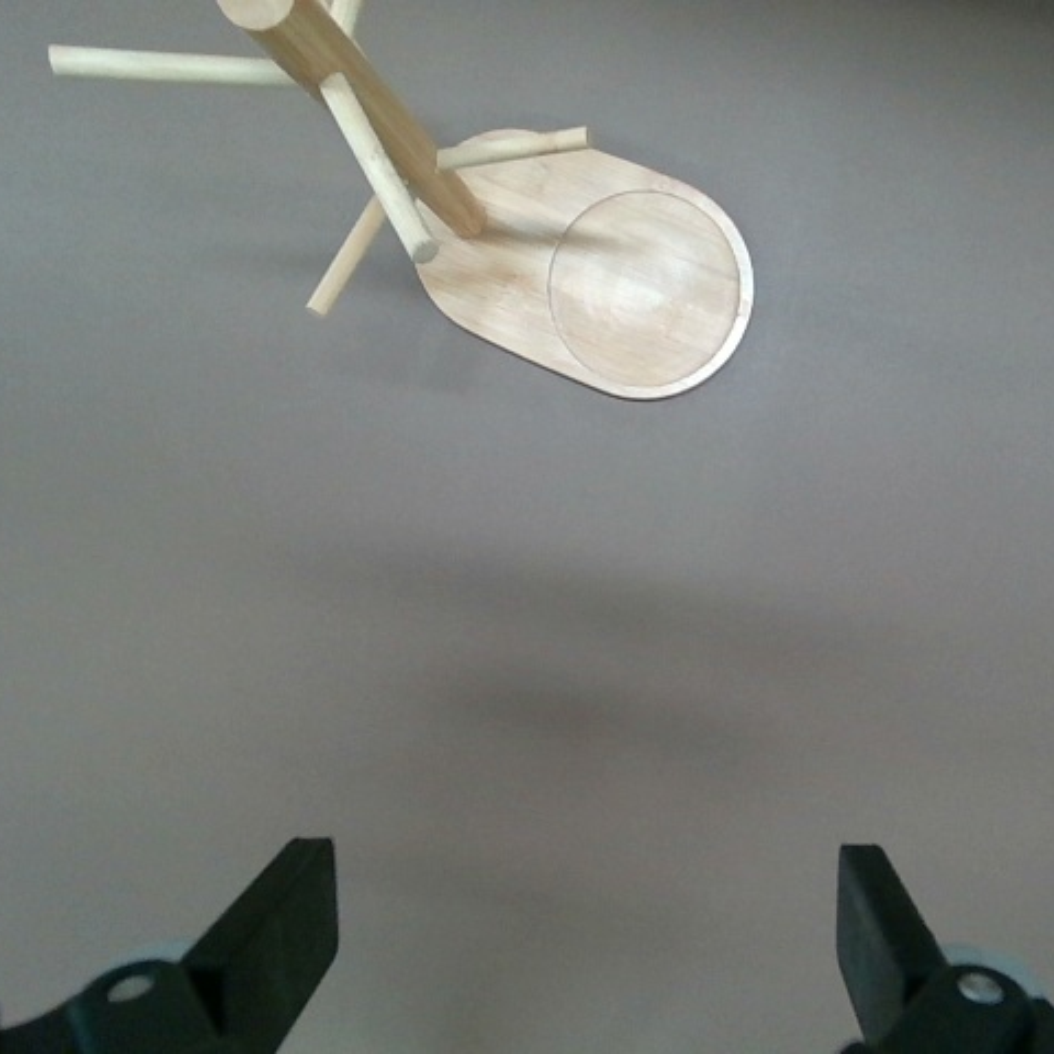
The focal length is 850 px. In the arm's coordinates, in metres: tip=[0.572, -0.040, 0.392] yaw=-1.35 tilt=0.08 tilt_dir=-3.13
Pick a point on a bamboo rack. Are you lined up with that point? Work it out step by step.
Bamboo rack: pixel (618, 288)
Going straight down, the gripper lands at: (638, 531)
Gap right in the image ≈ -0.011 m
Gap up in the image ≈ 0.154 m
Image right, in the arm's axes = (cos(yaw), sin(yaw)) = (cos(-1.35), sin(-1.35)) = (0.219, -0.976)
Image up, in the arm's axes = (-sin(yaw), cos(yaw)) = (0.976, 0.219)
Move = gap right × image right + gap up × image up = -0.011 × (0.219, -0.976) + 0.154 × (0.976, 0.219) = (0.148, 0.044) m
New position = tip + move = (0.572, -0.040) + (0.148, 0.044) = (0.720, 0.004) m
Distance to move = √(0.148² + 0.044²) = 0.154 m
Lined up (within 0.02 m)? 0.154 ≥ 0.02, so no
